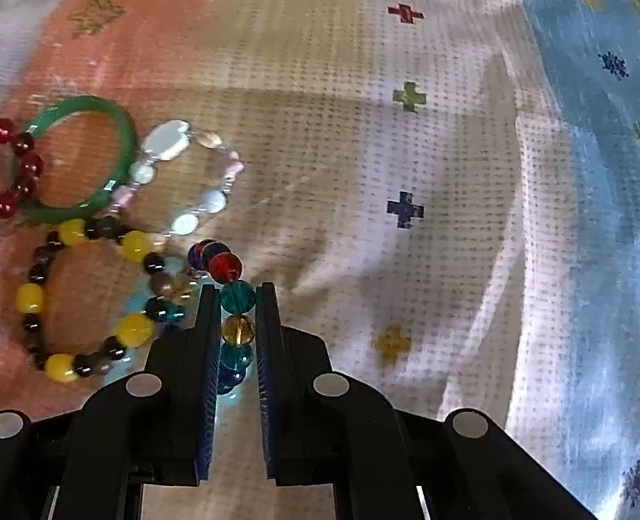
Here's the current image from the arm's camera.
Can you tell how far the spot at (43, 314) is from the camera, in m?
Somewhere near 0.170 metres.
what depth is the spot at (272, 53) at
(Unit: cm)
Maybe 21.0 centimetres.
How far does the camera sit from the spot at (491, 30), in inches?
Depth: 8.6 inches.
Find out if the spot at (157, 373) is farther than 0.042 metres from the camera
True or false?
True
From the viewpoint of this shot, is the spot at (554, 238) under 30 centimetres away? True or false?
True
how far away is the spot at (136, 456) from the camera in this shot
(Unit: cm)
That's 6.7 centimetres.
